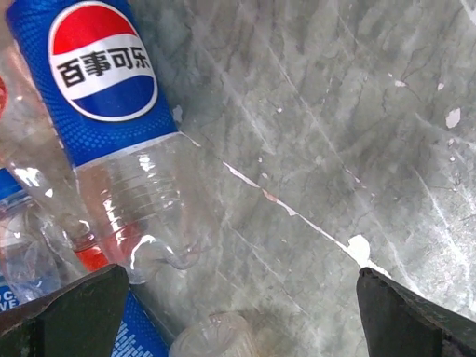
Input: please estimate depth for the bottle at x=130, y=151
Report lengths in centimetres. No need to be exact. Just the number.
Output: 19
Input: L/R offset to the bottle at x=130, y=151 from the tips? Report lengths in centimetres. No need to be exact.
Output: left 5
